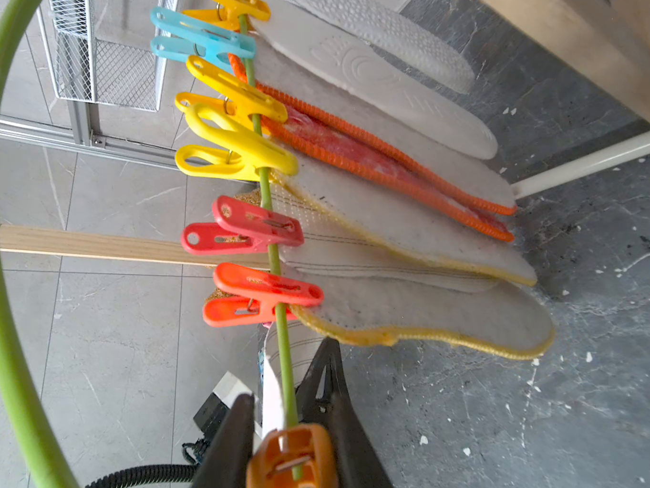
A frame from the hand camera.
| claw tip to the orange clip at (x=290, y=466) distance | 0.016m |
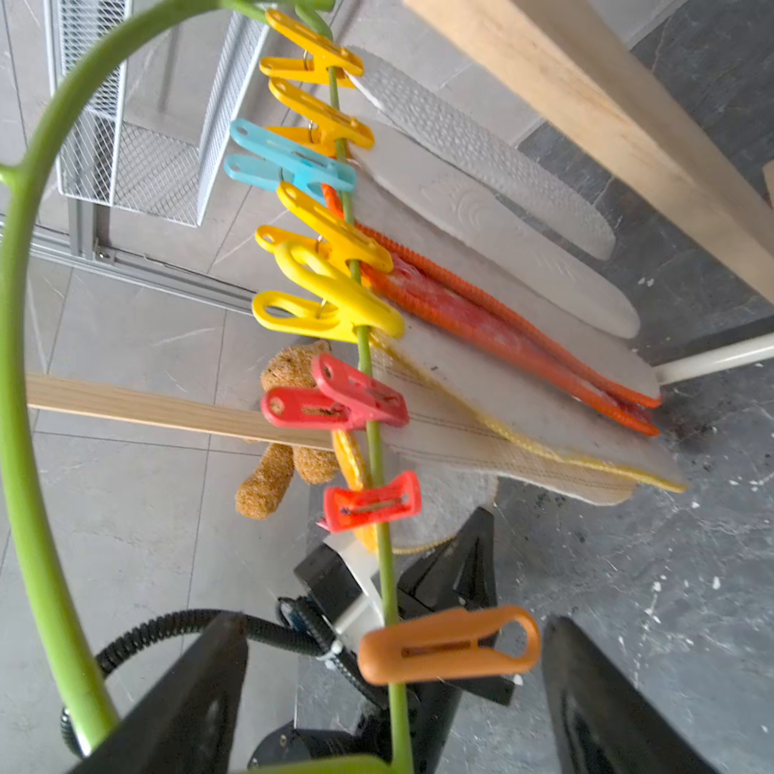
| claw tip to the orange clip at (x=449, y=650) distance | 0.053m |
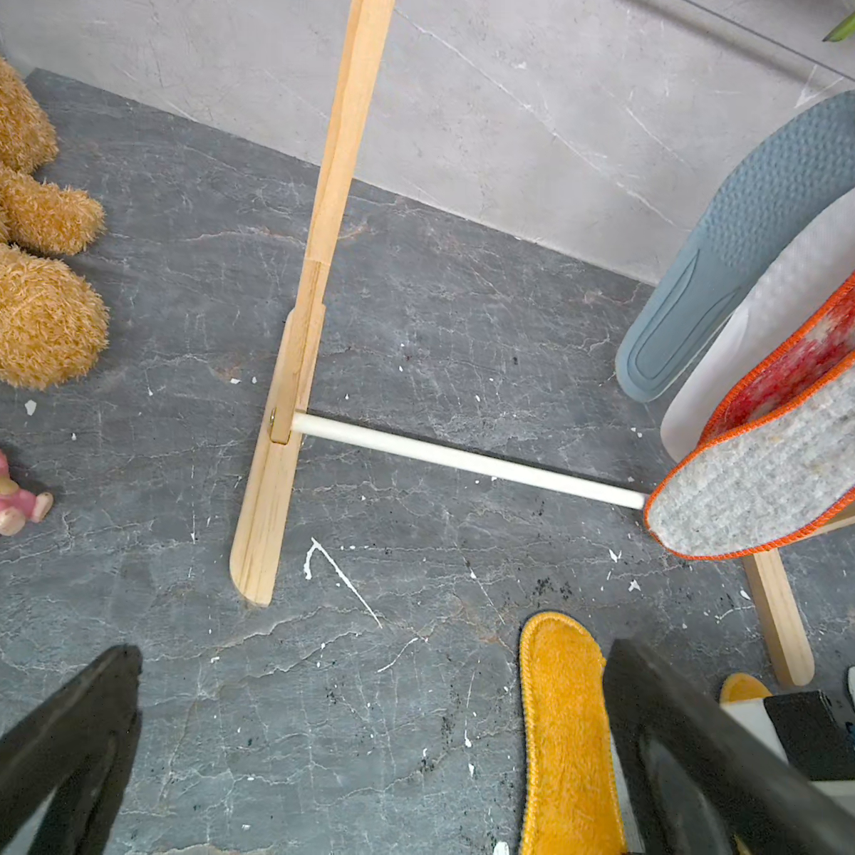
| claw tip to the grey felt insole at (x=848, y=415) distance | 0.318m |
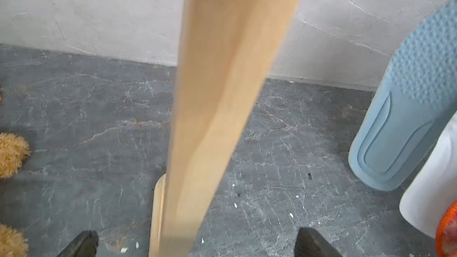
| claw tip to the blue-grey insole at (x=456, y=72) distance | 0.285m |
